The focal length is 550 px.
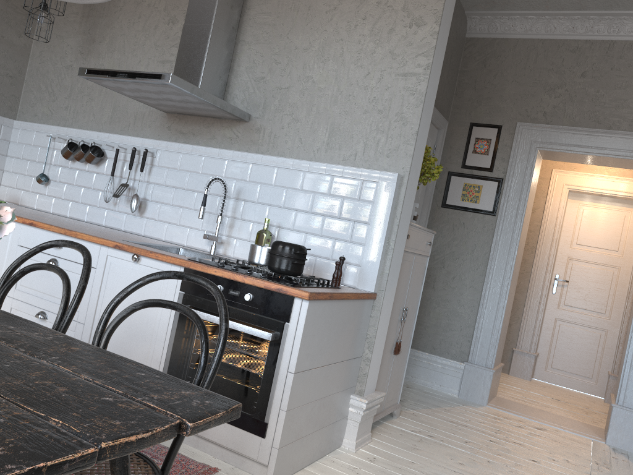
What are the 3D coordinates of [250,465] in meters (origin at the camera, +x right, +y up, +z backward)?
(-0.40, -1.01, -2.43)

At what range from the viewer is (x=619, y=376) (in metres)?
4.33

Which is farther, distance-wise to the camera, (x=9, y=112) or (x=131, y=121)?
(x=9, y=112)

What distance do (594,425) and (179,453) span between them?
3622mm

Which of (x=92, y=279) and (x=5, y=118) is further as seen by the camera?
(x=5, y=118)

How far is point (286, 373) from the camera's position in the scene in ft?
7.69

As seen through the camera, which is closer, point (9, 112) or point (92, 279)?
point (92, 279)

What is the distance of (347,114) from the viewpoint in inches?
125

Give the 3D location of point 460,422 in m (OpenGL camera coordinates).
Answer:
(0.86, -1.32, -3.91)

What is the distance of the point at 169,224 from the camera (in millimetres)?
3628

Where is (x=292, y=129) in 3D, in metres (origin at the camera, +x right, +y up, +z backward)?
(-0.29, 0.66, -3.34)

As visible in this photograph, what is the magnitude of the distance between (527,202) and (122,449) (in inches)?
169

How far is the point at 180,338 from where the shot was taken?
8.51ft

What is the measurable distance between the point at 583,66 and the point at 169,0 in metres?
3.29

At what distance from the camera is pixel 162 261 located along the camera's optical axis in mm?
2699

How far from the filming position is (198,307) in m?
2.57

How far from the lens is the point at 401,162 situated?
301 centimetres

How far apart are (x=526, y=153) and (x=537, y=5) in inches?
46.8

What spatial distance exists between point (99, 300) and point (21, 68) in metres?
2.67

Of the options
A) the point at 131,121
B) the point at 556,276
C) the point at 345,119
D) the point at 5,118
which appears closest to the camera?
the point at 345,119

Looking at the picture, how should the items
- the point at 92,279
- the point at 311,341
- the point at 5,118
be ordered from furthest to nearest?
the point at 5,118
the point at 92,279
the point at 311,341

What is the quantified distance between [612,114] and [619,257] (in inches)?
87.8

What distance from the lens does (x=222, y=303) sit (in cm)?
144
